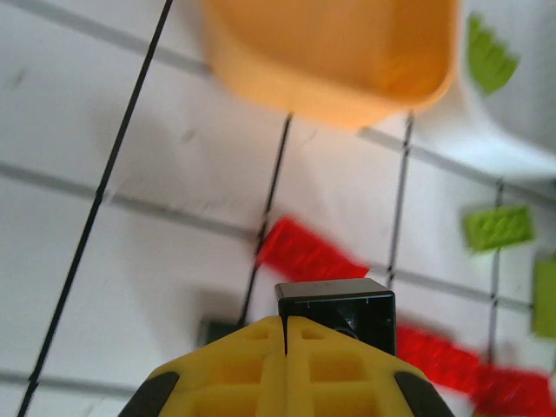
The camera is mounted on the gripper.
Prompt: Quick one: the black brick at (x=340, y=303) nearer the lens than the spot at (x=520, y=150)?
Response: yes

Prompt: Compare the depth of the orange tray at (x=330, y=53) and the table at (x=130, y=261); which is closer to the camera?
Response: table

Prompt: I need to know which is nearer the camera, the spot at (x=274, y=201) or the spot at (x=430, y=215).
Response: spot at (x=274, y=201)

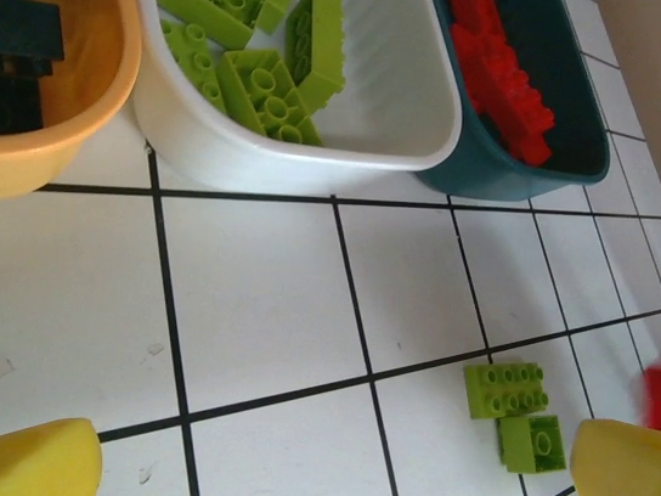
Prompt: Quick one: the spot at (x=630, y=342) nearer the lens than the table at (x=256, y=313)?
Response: no

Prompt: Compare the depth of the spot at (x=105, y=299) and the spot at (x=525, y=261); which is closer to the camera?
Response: spot at (x=105, y=299)

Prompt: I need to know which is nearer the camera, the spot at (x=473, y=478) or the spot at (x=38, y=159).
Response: spot at (x=38, y=159)

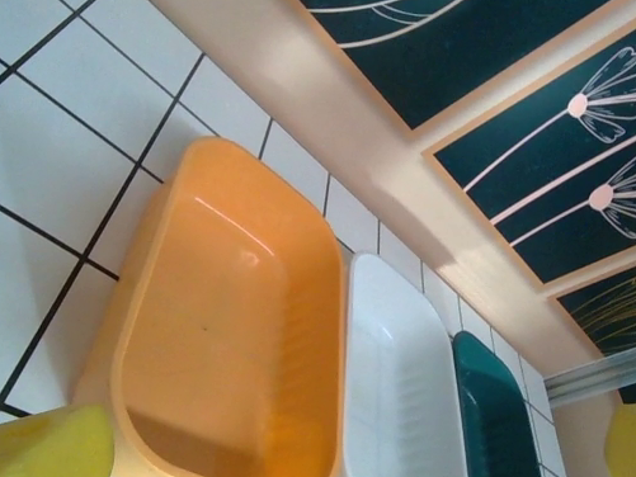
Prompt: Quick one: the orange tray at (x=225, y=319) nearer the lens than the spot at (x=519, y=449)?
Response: yes

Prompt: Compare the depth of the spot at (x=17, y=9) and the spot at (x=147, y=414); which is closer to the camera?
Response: spot at (x=147, y=414)

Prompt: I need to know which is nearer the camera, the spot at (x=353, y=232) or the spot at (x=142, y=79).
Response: spot at (x=142, y=79)

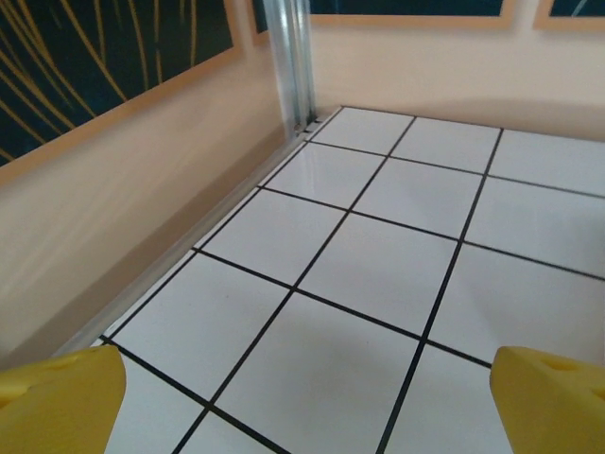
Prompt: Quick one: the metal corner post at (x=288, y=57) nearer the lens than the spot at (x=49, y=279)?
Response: no

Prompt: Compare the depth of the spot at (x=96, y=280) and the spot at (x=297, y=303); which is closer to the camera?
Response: spot at (x=297, y=303)

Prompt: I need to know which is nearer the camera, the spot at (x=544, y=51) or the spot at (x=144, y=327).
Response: spot at (x=144, y=327)

